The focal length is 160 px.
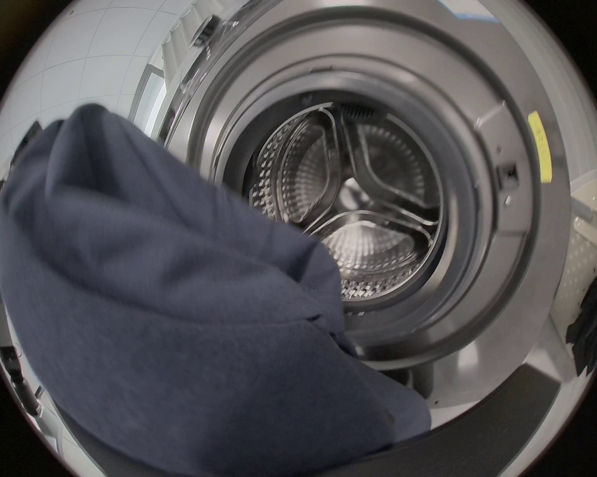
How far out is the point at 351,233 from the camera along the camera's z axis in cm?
45.4

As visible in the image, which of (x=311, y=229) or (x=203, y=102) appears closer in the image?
(x=203, y=102)

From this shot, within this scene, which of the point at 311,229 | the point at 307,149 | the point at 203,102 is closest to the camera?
the point at 203,102

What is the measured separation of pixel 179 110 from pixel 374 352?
0.469 m

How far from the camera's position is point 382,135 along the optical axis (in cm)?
32.5

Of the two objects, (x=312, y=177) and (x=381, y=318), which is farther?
(x=312, y=177)

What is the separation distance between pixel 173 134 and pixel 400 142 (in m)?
0.476

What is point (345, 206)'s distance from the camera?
1.389 ft

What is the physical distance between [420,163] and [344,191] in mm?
203

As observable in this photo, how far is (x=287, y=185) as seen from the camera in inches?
19.38

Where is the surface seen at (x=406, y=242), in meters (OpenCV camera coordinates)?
(0.288, 0.012, 0.384)

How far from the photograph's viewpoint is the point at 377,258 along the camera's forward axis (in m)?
0.428

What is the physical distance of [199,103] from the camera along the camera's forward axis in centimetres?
15.8

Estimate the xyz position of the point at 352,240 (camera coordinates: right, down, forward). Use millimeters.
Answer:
(156, 7, 458)

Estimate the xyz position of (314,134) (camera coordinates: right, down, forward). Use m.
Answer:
(0.042, -0.288, 0.401)

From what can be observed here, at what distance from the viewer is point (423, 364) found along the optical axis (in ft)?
0.479

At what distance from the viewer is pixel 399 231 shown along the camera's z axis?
0.382 metres

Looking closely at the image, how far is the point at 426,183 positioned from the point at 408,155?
8.2cm

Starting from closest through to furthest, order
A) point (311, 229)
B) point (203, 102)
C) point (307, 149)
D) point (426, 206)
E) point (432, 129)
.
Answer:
point (432, 129) < point (203, 102) < point (426, 206) < point (307, 149) < point (311, 229)

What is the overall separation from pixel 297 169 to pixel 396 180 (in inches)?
10.96

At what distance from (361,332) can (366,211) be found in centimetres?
30.4

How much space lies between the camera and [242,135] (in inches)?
6.32

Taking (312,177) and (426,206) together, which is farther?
(312,177)
